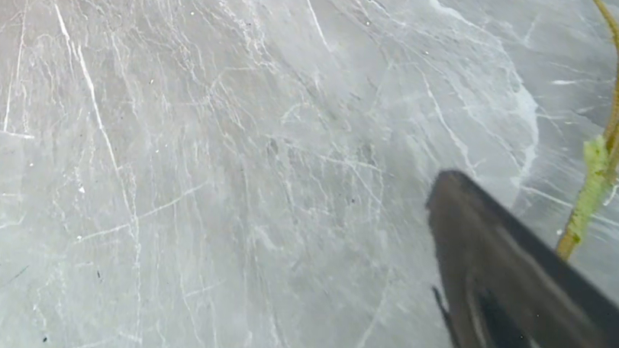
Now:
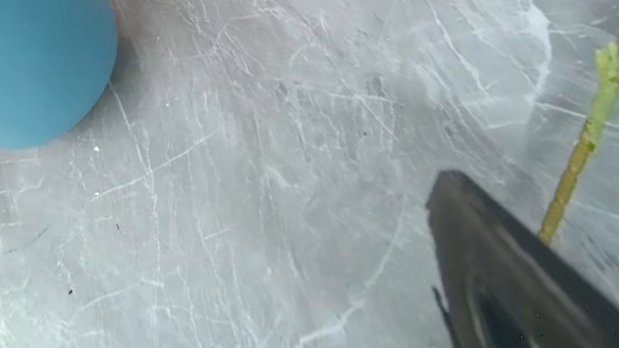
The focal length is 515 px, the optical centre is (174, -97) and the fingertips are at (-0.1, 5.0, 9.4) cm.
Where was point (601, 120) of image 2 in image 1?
[587, 212]
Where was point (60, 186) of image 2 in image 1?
[42, 225]
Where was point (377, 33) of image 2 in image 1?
[370, 99]
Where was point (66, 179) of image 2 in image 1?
[48, 219]
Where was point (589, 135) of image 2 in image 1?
[575, 227]
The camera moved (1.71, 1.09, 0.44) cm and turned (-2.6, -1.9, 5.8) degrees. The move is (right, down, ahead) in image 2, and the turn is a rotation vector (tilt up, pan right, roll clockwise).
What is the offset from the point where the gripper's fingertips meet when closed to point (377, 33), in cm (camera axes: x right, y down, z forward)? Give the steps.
Same point in image 1: (370, 99)
Lens distortion: small
With the camera's turn undone = (370, 99) rotated by (2.6, 1.9, -5.8) degrees = (404, 54)
Disparity in x = 404 − 377 = 27 px
Pixels from centre = 404 − 174 = 230 px
Depth = (focal length × move right − pixels from centre × move ahead) / disparity = (515 × 1.71 − 230 × 0.44) / 27 = (880.65 − 101.2) / 27 = 779.45 / 27 = 28.9 cm
Right of the camera ≈ 11.4 cm
Down from the camera ≈ 6.8 cm
Offset = (right, down, depth) − fingertips = (11.4, 6.8, 28.9) − (-0.1, 5.0, 9.4) = (11.5, 1.8, 19.5) cm
Between the fingers? no
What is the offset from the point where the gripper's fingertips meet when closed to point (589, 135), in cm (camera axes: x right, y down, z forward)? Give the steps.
Same point in image 1: (575, 227)
Lens distortion: small
With the camera's turn undone = (575, 227) rotated by (2.6, 1.9, -5.8) degrees = (622, 161)
Disparity in x = 622 − 589 = 33 px
Pixels from centre = 622 − 174 = 448 px
Depth = (focal length × move right − pixels from centre × move ahead) / disparity = (515 × 1.71 − 448 × 0.44) / 33 = (880.65 − 197.12) / 33 = 683.53 / 33 = 20.7 cm
Right of the camera ≈ 16.8 cm
Down from the camera ≈ 8.8 cm
Offset = (right, down, depth) − fingertips = (16.8, 8.8, 20.7) − (-0.1, 5.0, 9.4) = (16.9, 3.8, 11.3) cm
Between the fingers? no
